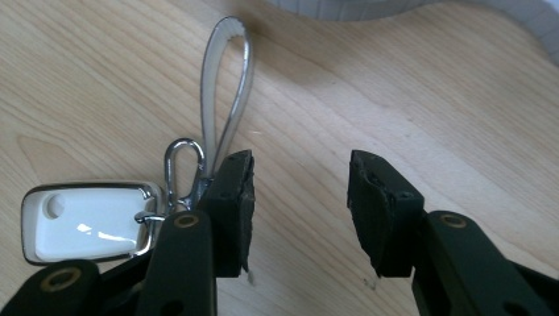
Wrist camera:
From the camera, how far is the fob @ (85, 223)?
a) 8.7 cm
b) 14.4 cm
b)
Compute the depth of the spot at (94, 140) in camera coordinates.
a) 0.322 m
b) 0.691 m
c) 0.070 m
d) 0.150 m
d)
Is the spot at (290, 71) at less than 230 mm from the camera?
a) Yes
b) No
a)
